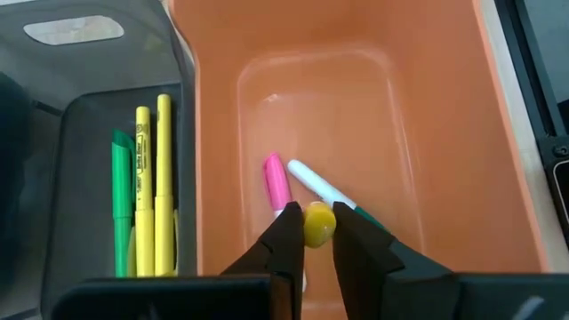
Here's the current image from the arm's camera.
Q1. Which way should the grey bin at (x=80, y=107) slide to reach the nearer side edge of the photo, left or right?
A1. Left.

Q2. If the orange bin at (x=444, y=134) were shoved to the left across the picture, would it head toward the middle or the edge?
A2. The middle.

